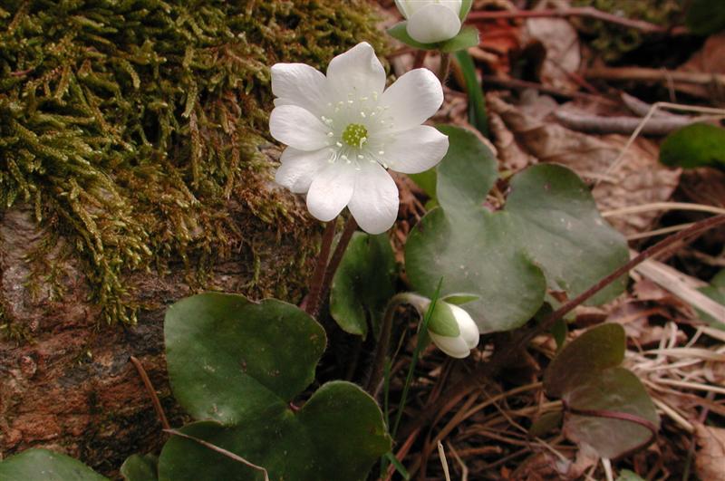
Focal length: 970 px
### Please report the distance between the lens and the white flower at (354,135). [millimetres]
About 134 mm.

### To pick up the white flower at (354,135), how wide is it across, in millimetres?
About 23 mm.

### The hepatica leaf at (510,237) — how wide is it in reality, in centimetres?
About 3.4 cm.

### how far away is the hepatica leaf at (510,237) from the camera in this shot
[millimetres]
About 156 mm.

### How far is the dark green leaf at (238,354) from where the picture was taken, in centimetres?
About 13.3 cm.

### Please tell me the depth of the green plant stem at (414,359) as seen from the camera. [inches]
About 5.5 in.

